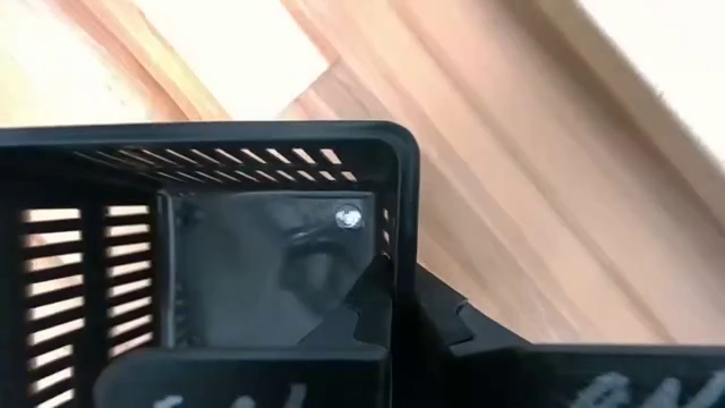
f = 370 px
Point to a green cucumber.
Not found

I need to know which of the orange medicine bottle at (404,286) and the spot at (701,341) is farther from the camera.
Orange medicine bottle not visible

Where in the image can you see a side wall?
(395,245)

